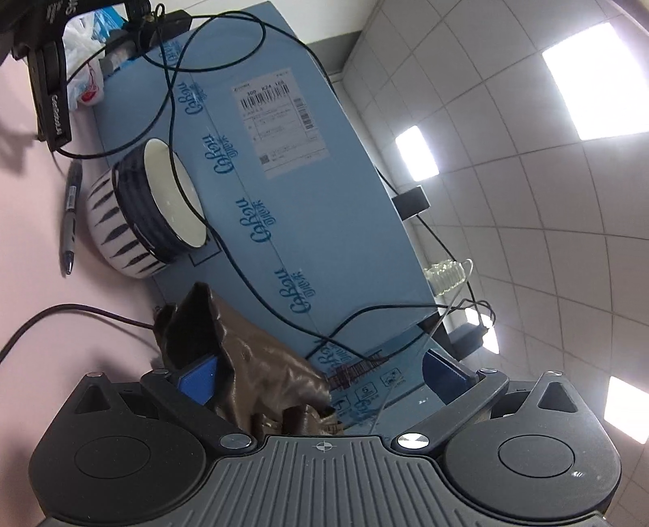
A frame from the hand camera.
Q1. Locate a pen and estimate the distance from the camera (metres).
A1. (x=71, y=219), 0.17 metres

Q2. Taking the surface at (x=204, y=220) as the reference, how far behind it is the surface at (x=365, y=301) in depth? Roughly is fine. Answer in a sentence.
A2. The difference in camera distance, the surface at (x=365, y=301) minus the surface at (x=204, y=220), is 0.05 metres.

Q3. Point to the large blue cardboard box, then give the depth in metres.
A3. (x=292, y=227), 0.32 metres

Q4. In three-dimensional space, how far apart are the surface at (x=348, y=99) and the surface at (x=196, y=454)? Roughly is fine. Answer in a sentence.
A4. The surface at (x=196, y=454) lies at a distance from the surface at (x=348, y=99) of about 4.69 metres.

